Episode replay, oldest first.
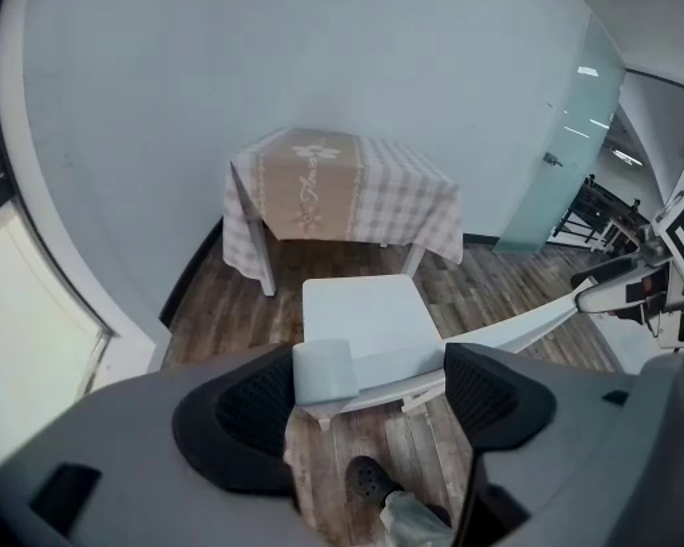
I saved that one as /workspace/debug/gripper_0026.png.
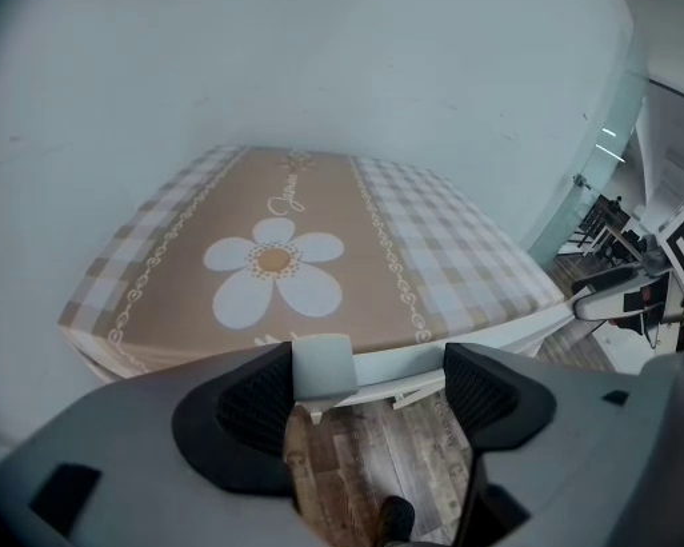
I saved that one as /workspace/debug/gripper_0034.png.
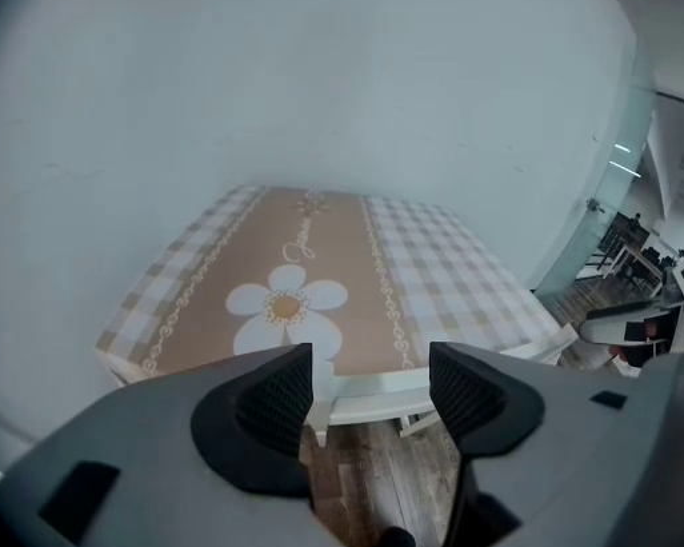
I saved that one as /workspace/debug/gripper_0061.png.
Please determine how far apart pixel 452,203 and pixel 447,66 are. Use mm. 549 mm
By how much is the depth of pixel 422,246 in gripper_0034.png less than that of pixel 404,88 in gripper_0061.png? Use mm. 170 mm
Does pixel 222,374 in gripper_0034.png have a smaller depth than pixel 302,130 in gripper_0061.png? Yes
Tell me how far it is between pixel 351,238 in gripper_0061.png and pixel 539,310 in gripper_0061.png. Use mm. 450 mm
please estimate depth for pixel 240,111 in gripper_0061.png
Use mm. 510 mm
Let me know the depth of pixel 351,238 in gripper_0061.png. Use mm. 444 mm
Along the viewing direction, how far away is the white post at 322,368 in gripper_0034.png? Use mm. 85 mm
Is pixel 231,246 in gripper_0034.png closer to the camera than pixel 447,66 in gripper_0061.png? Yes
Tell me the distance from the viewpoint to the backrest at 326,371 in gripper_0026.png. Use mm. 83 mm
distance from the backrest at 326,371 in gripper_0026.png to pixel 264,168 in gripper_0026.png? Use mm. 656 mm
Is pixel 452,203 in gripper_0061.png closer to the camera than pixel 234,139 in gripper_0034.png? No
